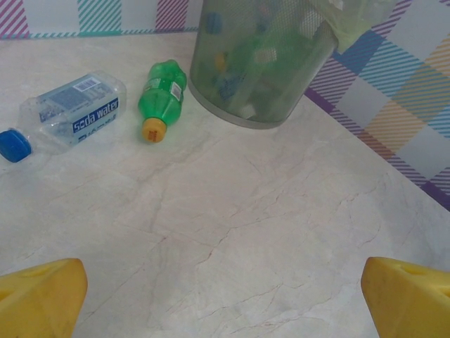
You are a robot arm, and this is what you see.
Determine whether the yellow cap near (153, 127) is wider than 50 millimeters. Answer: No
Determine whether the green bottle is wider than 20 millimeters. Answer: Yes
